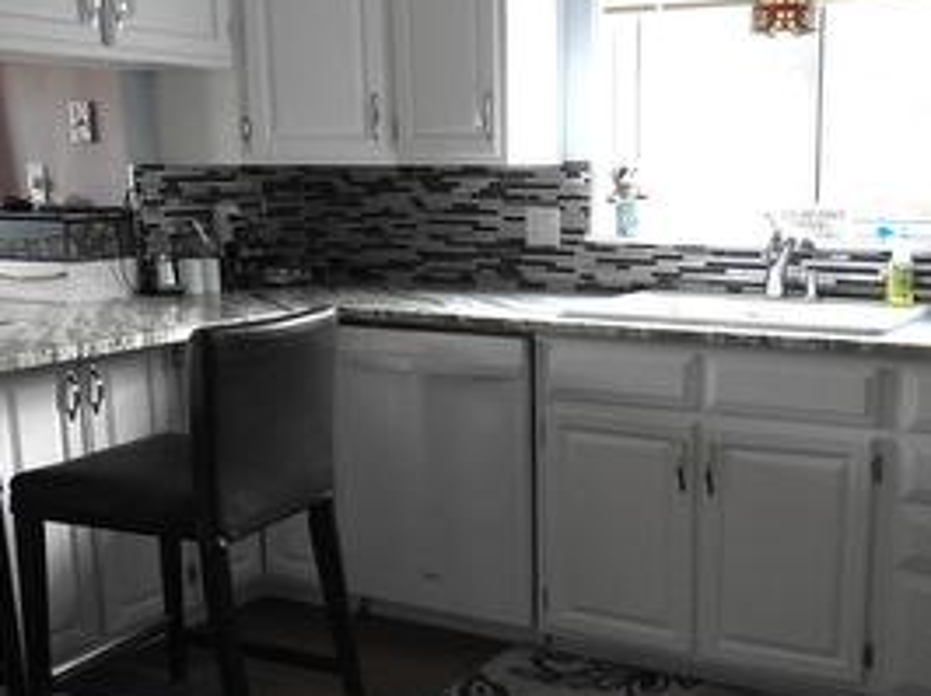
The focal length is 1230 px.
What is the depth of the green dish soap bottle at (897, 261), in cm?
308.4
